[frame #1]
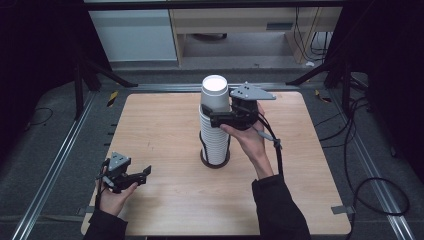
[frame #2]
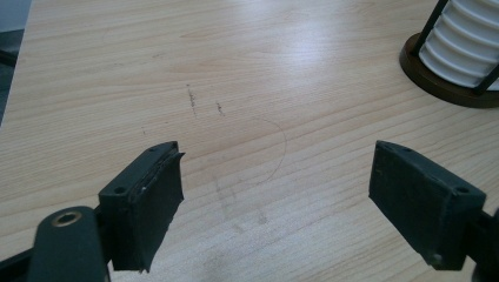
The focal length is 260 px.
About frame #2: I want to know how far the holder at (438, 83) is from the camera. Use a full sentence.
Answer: The holder at (438, 83) is at a depth of 8.8 in.
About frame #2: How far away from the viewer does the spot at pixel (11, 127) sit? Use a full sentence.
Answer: The distance between the lens and the spot at pixel (11, 127) is 8.0 in.
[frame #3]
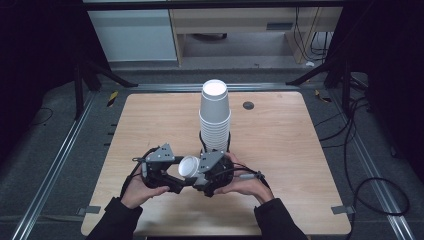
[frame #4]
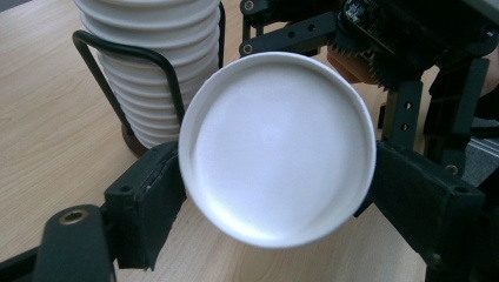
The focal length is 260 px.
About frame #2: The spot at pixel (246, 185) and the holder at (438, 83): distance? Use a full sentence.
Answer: The distance from the spot at pixel (246, 185) to the holder at (438, 83) is 7.6 in.
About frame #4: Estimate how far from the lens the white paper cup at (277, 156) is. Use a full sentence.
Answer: The range from the camera to the white paper cup at (277, 156) is 3.2 in.
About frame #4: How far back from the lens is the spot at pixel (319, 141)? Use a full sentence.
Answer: The spot at pixel (319, 141) appears at a camera distance of 3.1 in.
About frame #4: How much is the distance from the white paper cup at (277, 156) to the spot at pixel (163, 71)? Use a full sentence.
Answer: The actual distance between the white paper cup at (277, 156) and the spot at pixel (163, 71) is close to 4.3 in.
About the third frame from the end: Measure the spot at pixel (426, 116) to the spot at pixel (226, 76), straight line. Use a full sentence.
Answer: Measured point to point, the spot at pixel (426, 116) and the spot at pixel (226, 76) are 7.1 in apart.
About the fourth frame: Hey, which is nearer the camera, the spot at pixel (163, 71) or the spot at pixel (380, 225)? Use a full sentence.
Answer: Measured from the camera, the closer of the spot at pixel (163, 71) and the spot at pixel (380, 225) is the spot at pixel (163, 71).
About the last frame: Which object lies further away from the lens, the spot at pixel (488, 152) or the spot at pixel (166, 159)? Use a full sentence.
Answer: Of the two, the spot at pixel (488, 152) and the spot at pixel (166, 159), the farther is the spot at pixel (488, 152).
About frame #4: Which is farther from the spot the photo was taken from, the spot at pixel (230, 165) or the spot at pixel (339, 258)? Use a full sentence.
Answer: Checking the spot at pixel (230, 165) against the spot at pixel (339, 258), the farther from the camera turns out to be the spot at pixel (339, 258).
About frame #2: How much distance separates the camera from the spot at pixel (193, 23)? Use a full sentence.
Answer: The photo places the spot at pixel (193, 23) at a depth of 11.7 in.
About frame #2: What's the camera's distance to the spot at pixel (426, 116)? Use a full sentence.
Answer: The spot at pixel (426, 116) has a depth from the camera of 8.5 in.
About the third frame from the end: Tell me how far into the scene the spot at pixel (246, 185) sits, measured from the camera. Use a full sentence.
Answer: From the lens, the spot at pixel (246, 185) is about 6.9 in away.
